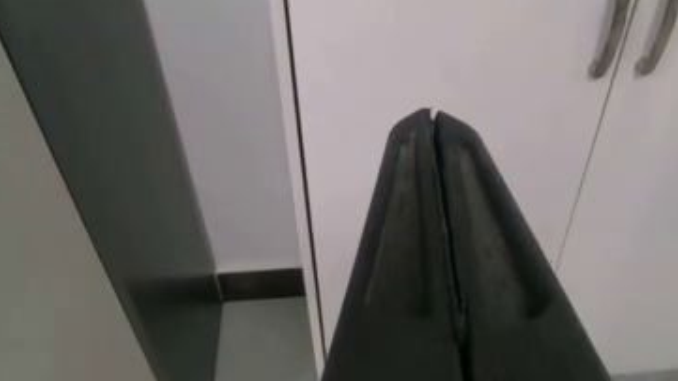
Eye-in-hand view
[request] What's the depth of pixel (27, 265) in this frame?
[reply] The camera is 55.3 centimetres from pixel (27, 265).
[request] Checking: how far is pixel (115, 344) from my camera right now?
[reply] About 64.4 centimetres.
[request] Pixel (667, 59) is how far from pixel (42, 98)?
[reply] It's about 44.8 centimetres.
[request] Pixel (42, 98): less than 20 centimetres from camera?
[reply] Nope
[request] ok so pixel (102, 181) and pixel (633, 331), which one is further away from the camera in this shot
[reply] Pixel (633, 331) is deeper.
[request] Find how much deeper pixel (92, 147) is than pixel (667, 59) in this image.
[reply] 9.9 centimetres behind.
